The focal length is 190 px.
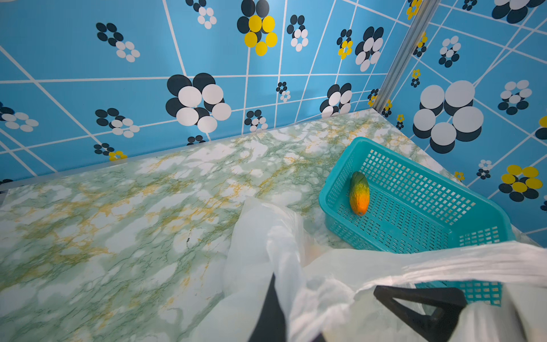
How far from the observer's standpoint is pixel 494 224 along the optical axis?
0.40 metres

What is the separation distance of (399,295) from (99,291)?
0.45 m

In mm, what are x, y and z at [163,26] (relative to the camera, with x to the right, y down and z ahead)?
(-246, -249, 385)

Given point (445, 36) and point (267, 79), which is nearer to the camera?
point (267, 79)

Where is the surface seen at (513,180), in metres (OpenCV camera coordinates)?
(0.643, 0.061, 0.540)

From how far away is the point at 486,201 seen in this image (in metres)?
0.42

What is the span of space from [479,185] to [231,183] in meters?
0.76

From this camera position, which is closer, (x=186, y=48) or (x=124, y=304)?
(x=124, y=304)

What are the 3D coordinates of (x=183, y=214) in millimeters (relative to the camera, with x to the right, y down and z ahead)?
(-226, 115, 421)

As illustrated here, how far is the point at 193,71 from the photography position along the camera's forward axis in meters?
0.46

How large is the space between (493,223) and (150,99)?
0.81m

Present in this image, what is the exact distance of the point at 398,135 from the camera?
2.356 ft

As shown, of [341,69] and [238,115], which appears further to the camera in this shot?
[341,69]

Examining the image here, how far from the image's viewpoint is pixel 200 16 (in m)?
0.40

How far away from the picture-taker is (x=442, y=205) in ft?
1.55

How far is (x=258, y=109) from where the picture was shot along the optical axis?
2.014ft

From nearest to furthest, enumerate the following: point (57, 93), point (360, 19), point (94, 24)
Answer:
point (94, 24) < point (57, 93) < point (360, 19)

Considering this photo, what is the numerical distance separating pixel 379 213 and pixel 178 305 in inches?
18.10

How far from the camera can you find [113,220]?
1.290 feet

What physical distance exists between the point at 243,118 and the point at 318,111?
0.975 feet

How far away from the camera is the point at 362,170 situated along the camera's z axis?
54.2cm

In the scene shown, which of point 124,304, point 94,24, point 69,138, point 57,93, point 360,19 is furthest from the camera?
point 360,19

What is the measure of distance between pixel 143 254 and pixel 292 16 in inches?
23.22
